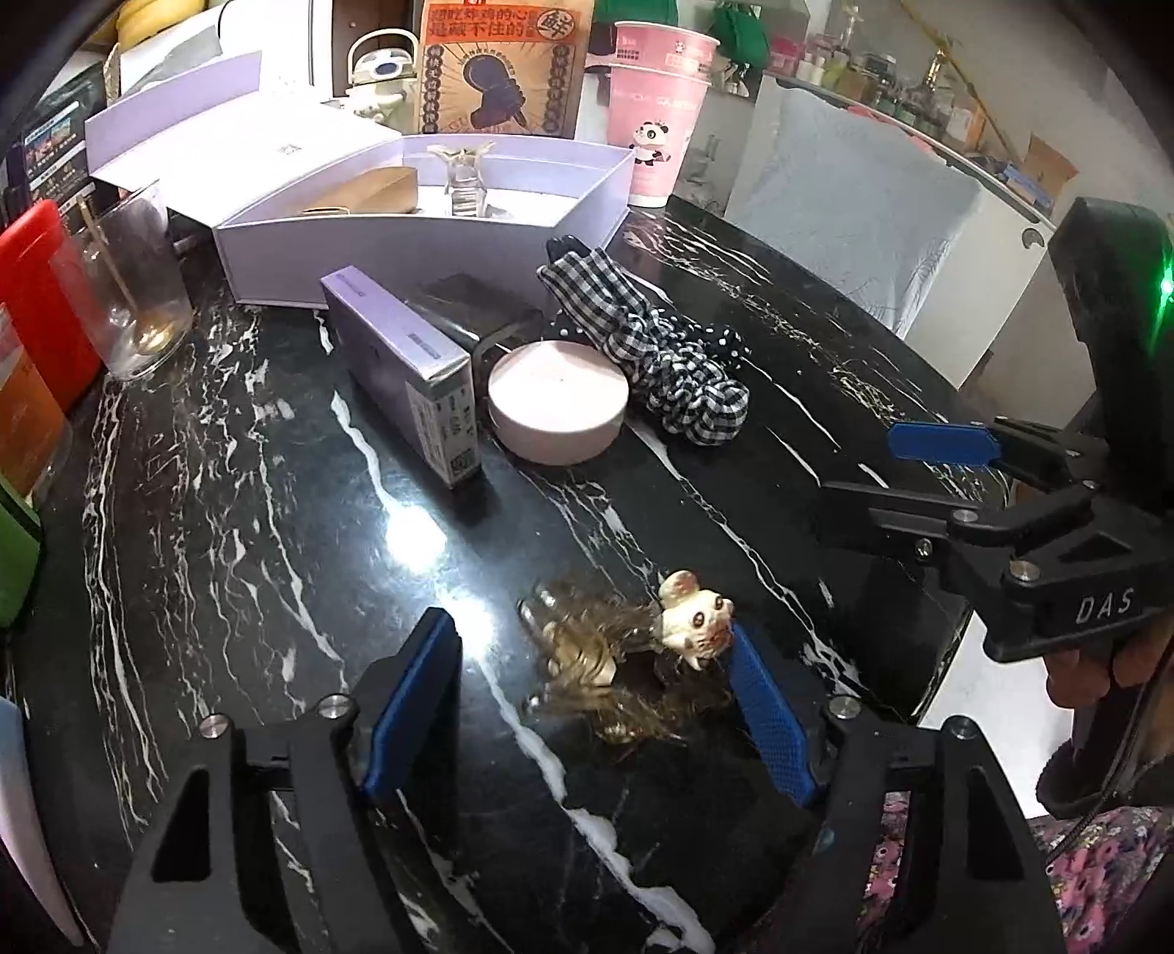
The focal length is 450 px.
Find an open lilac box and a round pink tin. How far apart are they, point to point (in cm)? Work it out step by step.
Open lilac box: at (440, 235), depth ≈ 16.4 cm
Round pink tin: at (558, 399), depth ≈ 14.9 cm
Offset across the image ≈ 9.6 cm
Depth offset = 16.4 - 14.9 = 1.5 cm
Straight-line distance = √(offset across the image² + depth offset²) = √(9.6² + 1.5²) = 9.7 cm
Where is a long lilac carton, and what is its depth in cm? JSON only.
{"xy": [410, 374], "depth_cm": 11.4}
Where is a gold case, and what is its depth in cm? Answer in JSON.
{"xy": [381, 190], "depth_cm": 23.2}
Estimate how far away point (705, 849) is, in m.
0.092
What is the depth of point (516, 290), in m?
0.180
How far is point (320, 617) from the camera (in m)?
0.117
